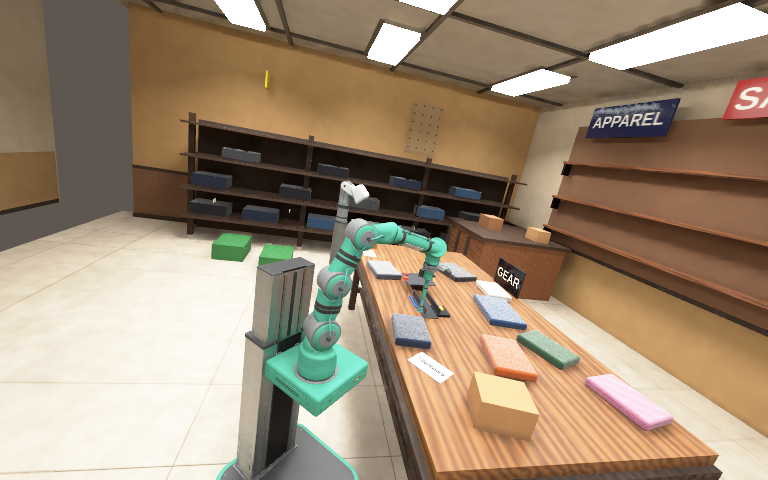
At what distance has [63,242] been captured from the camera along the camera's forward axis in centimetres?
390.2

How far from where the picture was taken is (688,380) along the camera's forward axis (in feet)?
10.877

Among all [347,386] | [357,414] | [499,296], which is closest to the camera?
[347,386]

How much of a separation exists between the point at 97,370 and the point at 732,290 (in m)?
5.323

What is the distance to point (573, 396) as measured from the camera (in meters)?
1.522

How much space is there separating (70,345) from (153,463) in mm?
1361

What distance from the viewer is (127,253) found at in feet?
12.894

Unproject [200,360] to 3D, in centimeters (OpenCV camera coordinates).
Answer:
(-141.7, 93.0, 239.9)

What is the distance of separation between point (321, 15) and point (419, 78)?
232.5cm

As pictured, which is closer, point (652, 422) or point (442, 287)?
point (652, 422)

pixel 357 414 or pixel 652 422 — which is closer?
pixel 652 422

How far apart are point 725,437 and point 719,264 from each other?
156.4cm

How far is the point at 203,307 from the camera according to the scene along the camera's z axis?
121.66 inches

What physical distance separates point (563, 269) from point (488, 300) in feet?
11.408

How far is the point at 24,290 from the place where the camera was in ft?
9.305

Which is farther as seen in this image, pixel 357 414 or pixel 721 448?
pixel 721 448

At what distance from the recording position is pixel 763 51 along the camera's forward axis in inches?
107.60

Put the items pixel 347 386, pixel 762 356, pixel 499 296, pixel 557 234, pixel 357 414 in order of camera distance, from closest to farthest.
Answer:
pixel 347 386 < pixel 357 414 < pixel 499 296 < pixel 762 356 < pixel 557 234

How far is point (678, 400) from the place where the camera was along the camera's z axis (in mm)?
3029

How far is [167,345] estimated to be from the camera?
2490mm

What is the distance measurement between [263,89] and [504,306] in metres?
5.064

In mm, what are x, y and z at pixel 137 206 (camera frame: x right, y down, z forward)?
(-4209, -572, 5306)

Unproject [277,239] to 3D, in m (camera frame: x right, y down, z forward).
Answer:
(-1.894, -0.009, 5.525)
